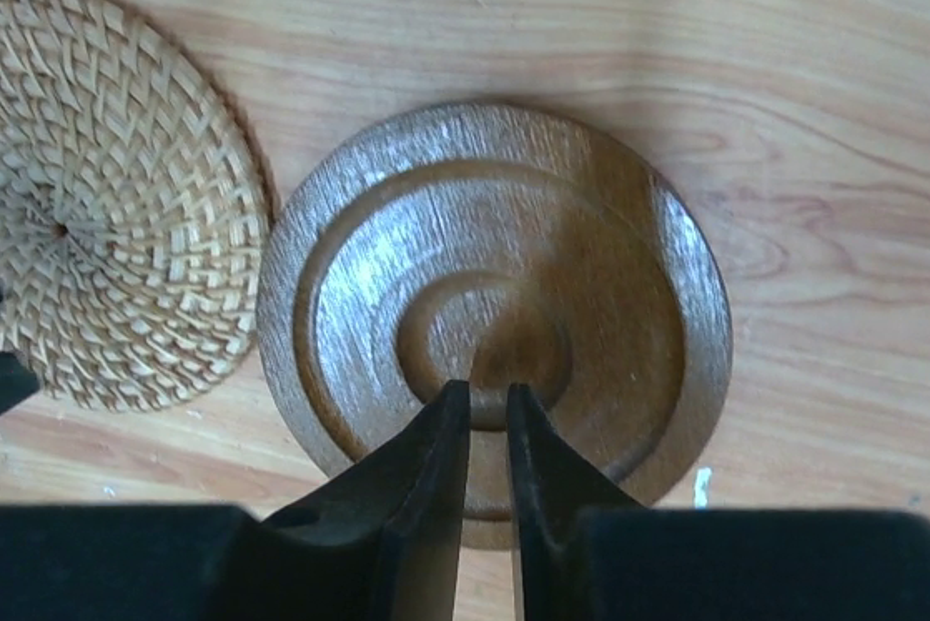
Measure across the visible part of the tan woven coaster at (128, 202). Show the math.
Actual size: about 10.2 cm
Edges: (127, 9), (127, 408)
Size in the image = 408 - 9 = 399 px
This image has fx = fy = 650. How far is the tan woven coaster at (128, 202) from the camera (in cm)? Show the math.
Depth = focal length * actual size / size in the image = 650 * 10.2 / 399 = 16.6 cm
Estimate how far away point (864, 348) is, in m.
0.145
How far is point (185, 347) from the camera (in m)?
0.166
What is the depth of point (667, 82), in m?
0.131
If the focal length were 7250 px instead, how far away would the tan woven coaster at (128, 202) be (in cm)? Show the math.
Depth = focal length * actual size / size in the image = 7250 * 10.2 / 399 = 185.3 cm
